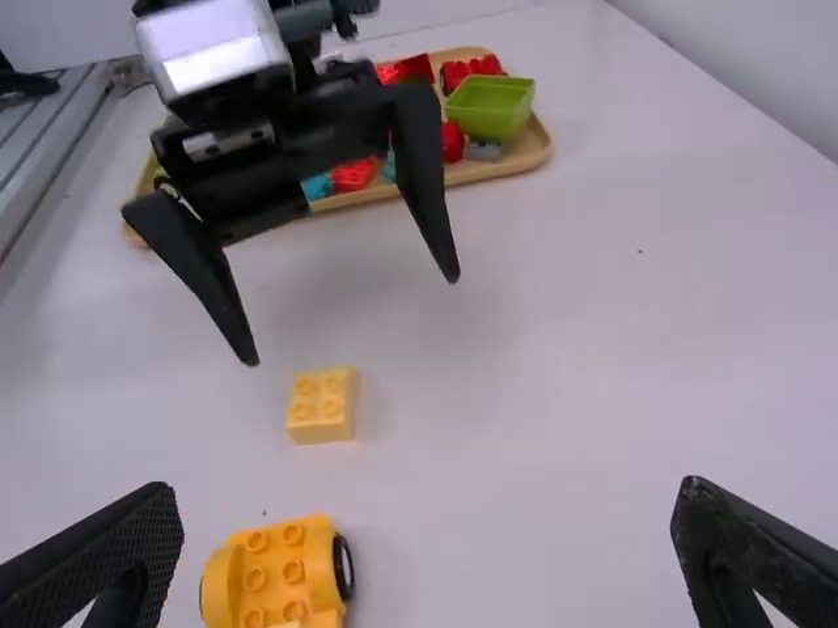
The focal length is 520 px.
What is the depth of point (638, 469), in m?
0.25
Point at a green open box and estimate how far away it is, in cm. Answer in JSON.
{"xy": [491, 107], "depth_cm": 45.7}
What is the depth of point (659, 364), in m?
0.29
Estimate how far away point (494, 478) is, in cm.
25.6
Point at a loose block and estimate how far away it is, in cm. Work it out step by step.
Location: (324, 404)
Edge pixels: (322, 370), (322, 442)
Span in the image = 442 − 370 = 72 px
Physical span ≈ 4.0 cm
Depth = focal length × physical span / span in the image = 520 × 4.0 / 72 = 28.9 cm
